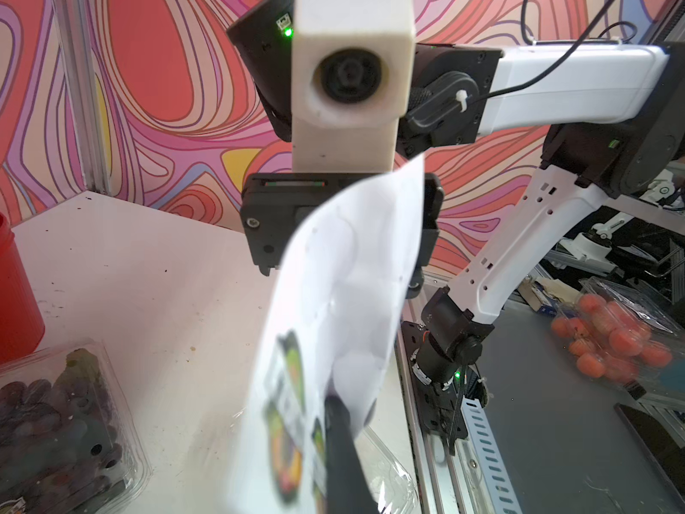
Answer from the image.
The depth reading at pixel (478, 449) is 42.3 centimetres.
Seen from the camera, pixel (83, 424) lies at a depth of 24.1 centimetres.
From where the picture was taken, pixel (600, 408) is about 56.4 centimetres away.
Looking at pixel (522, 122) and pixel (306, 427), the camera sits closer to pixel (306, 427).
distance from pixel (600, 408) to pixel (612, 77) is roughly 55.8 centimetres
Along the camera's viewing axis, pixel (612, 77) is 26.4 centimetres out.
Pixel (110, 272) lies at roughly 46.2 centimetres from the camera.
